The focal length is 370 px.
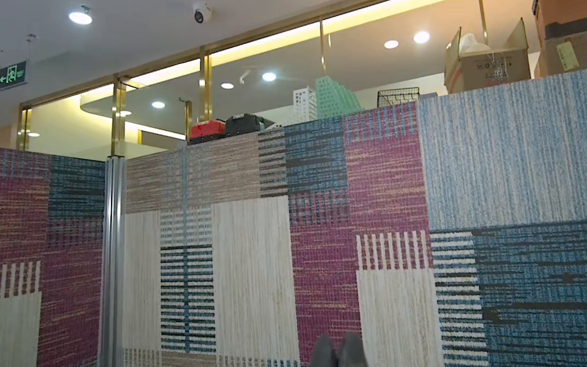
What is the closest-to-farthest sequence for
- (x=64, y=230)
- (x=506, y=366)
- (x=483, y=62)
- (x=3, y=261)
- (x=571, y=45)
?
(x=506, y=366) < (x=3, y=261) < (x=64, y=230) < (x=571, y=45) < (x=483, y=62)

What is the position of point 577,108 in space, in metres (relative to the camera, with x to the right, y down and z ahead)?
(0.444, -0.108, 0.519)

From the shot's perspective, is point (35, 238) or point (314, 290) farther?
point (35, 238)

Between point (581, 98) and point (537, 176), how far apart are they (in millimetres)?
131

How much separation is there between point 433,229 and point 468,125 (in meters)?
0.179

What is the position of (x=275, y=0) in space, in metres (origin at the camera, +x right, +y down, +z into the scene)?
(-0.102, -1.054, 2.206)

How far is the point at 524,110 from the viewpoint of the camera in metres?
0.555

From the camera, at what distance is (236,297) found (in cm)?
82.8

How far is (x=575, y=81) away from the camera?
521 millimetres

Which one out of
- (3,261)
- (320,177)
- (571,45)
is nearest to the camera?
(320,177)

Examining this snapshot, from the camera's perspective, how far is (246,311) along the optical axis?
32.12 inches

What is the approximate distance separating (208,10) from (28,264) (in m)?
1.850

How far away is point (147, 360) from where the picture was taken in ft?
3.123

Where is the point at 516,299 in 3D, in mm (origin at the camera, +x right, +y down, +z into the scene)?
(354, 172, 563)

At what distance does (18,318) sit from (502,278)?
0.932m

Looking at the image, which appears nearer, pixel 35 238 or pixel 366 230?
pixel 366 230

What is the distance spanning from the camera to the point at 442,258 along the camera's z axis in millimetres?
618

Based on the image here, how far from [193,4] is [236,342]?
2.006m

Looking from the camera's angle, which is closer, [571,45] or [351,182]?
[351,182]

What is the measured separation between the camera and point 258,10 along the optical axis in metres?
2.309

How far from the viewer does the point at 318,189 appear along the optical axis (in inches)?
28.81

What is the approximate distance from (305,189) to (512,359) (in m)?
0.441

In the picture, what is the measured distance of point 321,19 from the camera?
232.3cm
